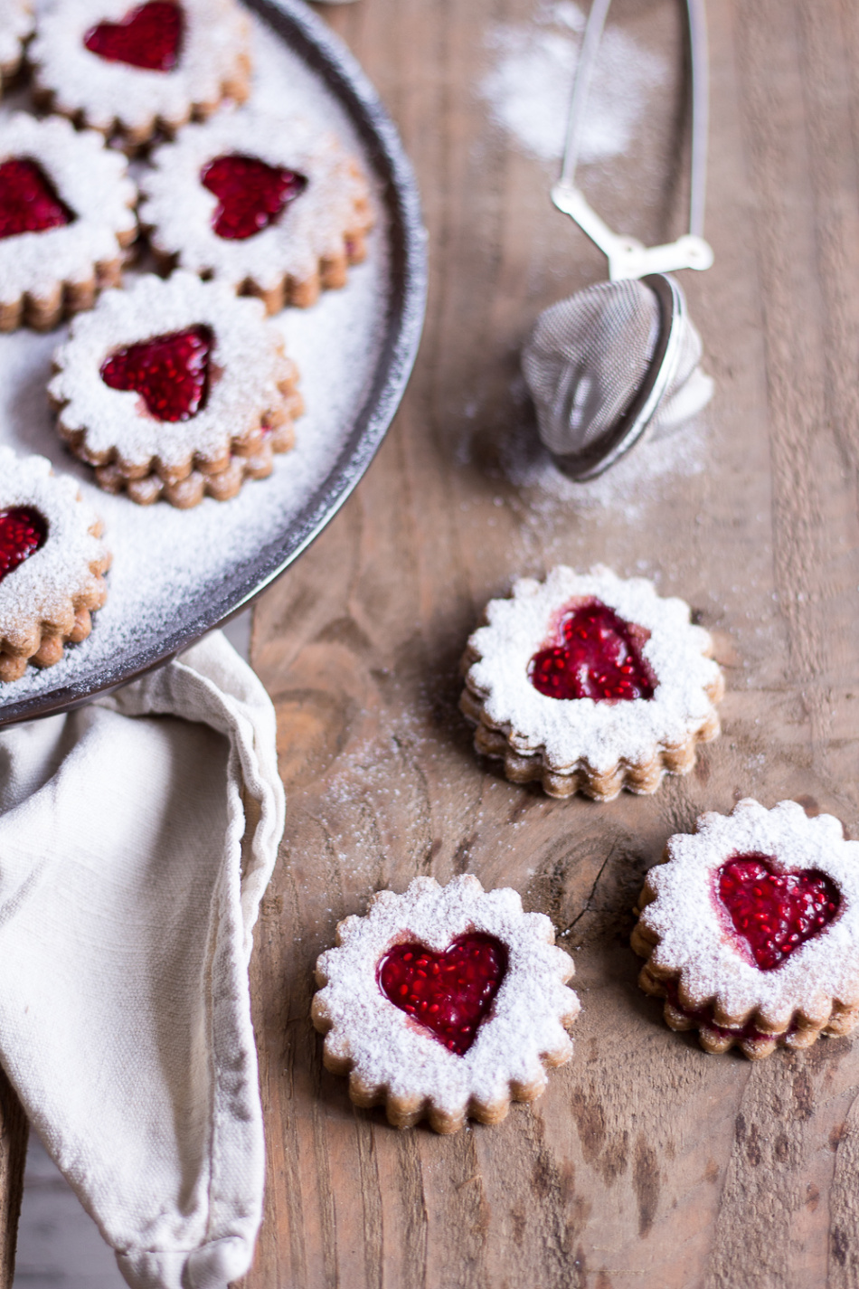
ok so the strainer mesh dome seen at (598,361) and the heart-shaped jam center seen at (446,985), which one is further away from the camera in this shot strainer mesh dome
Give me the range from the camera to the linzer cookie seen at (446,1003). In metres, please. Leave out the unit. 0.390
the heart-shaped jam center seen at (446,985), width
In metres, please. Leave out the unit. 0.027
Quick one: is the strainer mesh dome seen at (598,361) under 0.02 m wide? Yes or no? No
